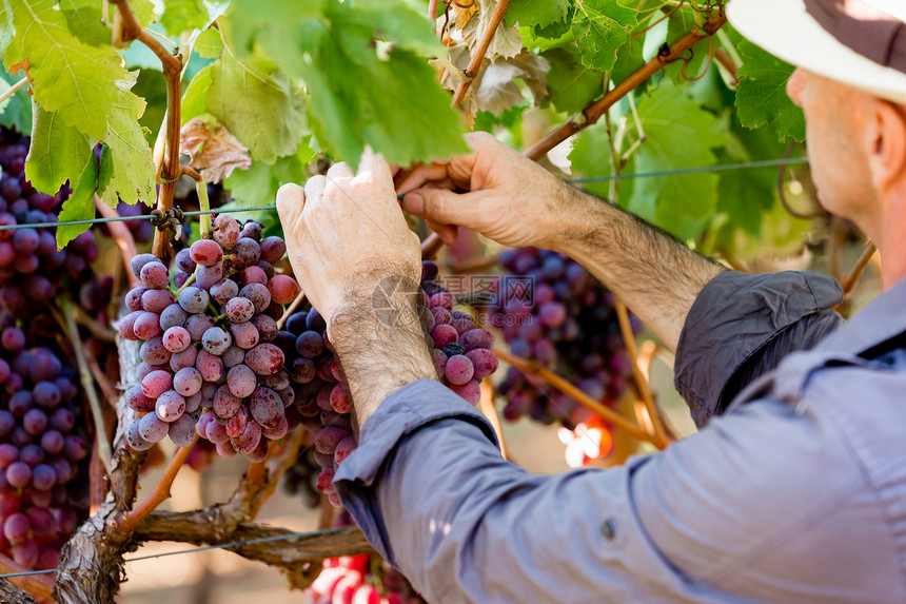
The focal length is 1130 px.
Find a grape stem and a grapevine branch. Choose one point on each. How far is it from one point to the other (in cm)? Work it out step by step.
Grape stem: at (86, 383), depth ≈ 96.7 cm
Grapevine branch: at (628, 85), depth ≈ 89.6 cm
Gap across the image ≈ 51.4 cm
Depth gap = 96.7 - 89.6 = 7.1 cm
Total distance = sqrt(gap across the image^2 + depth gap^2) = sqrt(51.4^2 + 7.1^2) = 51.9 cm
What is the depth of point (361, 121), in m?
0.62
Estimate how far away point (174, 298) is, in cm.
74.2
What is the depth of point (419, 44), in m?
0.61
